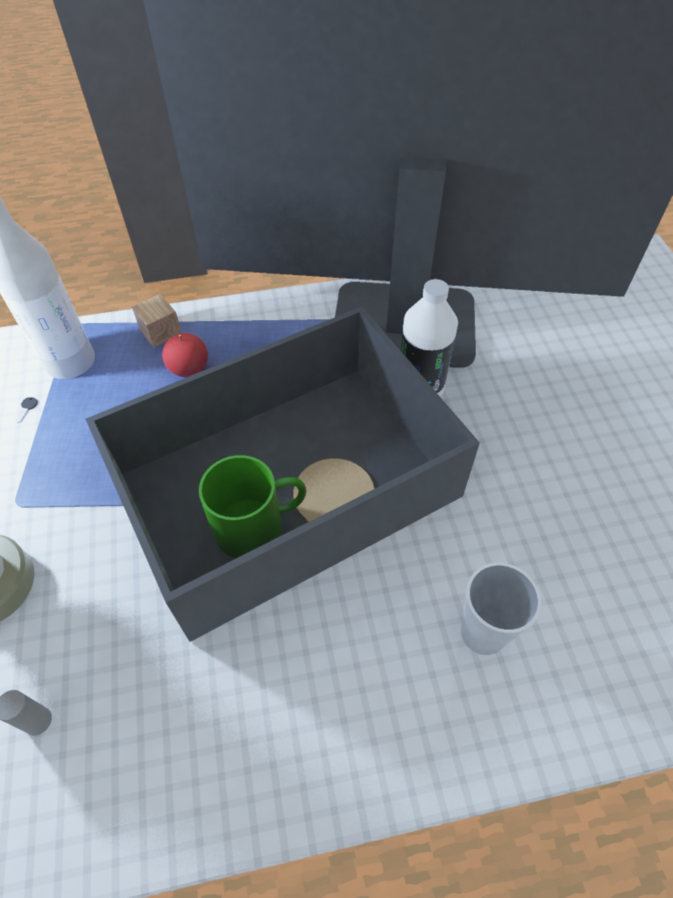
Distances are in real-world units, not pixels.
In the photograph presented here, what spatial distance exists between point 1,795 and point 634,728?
64.7 centimetres

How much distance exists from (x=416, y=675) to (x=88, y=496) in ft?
1.54

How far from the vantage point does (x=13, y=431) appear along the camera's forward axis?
0.88m

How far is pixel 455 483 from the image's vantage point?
0.77 m

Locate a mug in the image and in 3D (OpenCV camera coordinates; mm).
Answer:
[242, 497], at (-120, 62, 800)

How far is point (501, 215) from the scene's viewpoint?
2.679 feet

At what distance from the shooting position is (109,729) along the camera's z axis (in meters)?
0.66

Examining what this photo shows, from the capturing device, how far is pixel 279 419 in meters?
0.89

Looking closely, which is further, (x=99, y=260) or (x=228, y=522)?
(x=99, y=260)

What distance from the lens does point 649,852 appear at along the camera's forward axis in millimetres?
1343

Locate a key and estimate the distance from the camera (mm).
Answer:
(26, 407), 904 mm

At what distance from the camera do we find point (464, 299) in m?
1.01

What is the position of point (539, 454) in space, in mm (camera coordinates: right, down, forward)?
(276, 8, 856)

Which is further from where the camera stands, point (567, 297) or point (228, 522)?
point (567, 297)

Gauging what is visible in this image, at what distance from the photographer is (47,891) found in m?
0.58

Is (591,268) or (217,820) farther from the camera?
(591,268)

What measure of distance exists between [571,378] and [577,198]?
259 millimetres

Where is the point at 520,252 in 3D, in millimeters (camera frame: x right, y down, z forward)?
(250, -268, 859)

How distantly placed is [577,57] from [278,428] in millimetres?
551
